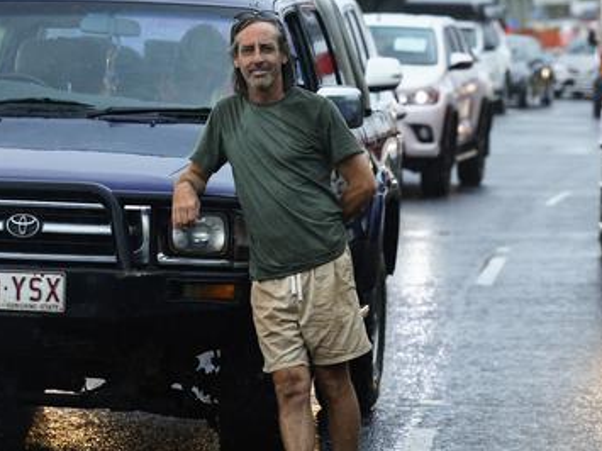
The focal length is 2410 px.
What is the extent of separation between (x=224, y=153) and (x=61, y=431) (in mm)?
2421

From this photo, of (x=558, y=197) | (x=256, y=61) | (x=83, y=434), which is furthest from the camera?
(x=558, y=197)

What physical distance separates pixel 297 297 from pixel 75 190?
91 centimetres

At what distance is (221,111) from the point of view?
787 cm

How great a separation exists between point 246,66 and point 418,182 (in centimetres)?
1946

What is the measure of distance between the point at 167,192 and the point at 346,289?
737mm

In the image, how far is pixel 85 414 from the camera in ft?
33.9

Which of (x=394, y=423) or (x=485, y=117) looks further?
(x=485, y=117)

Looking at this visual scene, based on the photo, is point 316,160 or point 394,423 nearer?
point 316,160

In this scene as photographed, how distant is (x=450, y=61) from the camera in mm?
24753

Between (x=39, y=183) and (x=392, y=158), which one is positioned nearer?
(x=39, y=183)

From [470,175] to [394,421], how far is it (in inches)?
642

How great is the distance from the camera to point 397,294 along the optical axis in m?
15.2

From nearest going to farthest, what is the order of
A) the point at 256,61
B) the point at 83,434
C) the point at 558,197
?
the point at 256,61
the point at 83,434
the point at 558,197

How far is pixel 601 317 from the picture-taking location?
13956 mm

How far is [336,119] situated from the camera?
7.75 m

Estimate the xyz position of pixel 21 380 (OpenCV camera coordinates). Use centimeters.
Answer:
(-96, 53, 825)

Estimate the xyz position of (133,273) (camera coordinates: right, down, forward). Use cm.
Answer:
(-56, 16, 806)

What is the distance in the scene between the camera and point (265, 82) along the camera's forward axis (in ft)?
25.3

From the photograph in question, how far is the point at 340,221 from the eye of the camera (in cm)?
785

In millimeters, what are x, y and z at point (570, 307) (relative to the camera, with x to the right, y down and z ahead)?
(1622, 495, 14481)

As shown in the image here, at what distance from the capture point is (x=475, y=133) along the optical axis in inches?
1046

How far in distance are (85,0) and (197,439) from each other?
1.83m
